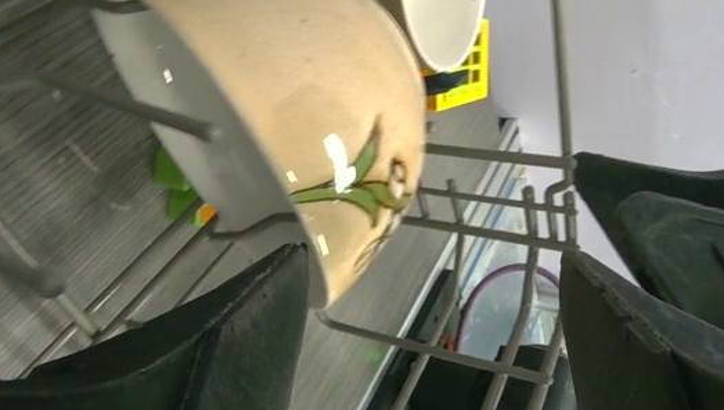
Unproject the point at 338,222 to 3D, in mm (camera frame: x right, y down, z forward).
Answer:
(-5, 4, 149)

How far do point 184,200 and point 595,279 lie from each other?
0.691 ft

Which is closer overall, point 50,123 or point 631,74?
point 50,123

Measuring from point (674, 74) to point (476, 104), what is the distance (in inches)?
7.42

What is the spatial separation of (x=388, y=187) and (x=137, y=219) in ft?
0.477

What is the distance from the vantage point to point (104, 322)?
25.8cm

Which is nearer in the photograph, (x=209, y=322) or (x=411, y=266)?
(x=209, y=322)

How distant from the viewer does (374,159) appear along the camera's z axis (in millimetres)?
153

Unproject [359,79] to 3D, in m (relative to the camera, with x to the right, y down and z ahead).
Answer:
(0.000, -0.031, 0.149)

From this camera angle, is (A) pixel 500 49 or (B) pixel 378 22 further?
(A) pixel 500 49

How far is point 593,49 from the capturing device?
0.547 metres

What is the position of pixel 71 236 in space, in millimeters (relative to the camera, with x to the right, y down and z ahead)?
(-108, 11, 242)

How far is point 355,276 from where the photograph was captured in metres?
0.171

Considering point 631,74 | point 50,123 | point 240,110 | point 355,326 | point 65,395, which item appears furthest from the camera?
point 631,74

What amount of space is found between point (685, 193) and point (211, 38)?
23.5cm

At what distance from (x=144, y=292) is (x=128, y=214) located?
0.034 metres

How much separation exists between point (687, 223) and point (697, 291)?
24 mm

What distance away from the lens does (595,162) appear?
10.69 inches

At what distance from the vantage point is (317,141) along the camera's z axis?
0.460 ft

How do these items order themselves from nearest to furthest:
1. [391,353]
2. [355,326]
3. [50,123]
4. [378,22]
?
[378,22] → [50,123] → [355,326] → [391,353]

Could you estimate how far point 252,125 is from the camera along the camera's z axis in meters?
0.133

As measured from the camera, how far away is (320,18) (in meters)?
0.148

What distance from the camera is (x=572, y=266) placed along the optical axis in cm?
12.3
